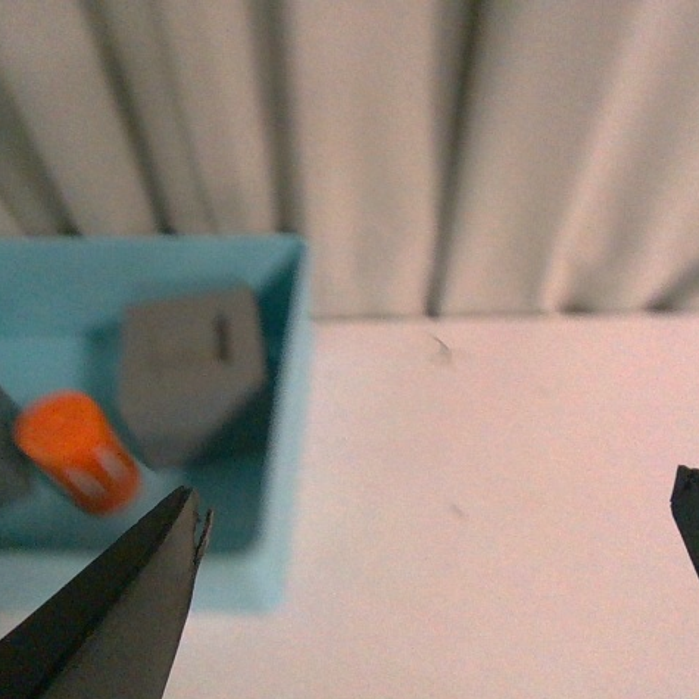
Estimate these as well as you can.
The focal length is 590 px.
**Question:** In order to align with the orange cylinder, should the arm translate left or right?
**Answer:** Pretty sure it's left.

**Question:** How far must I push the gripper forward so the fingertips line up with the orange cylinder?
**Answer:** 193 millimetres.

